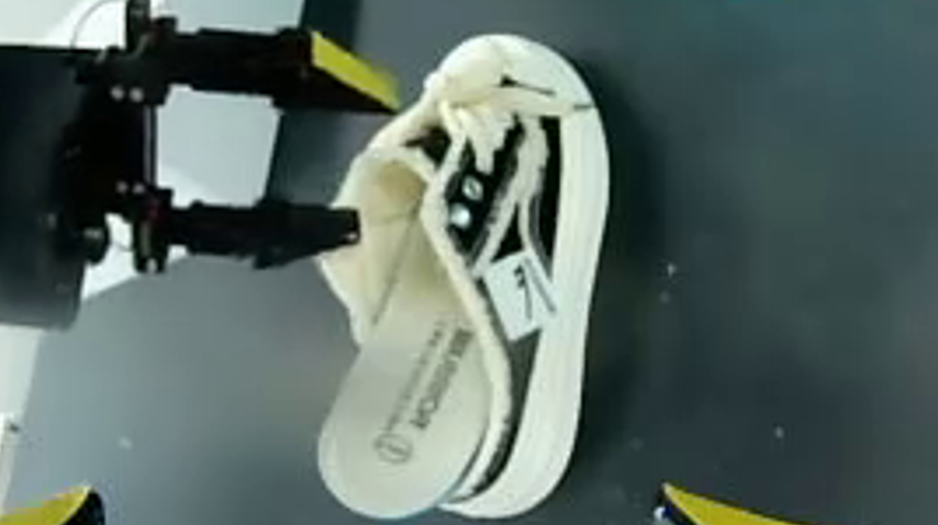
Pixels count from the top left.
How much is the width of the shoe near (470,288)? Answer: around 12.8 centimetres
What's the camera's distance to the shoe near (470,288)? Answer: around 30.0 centimetres
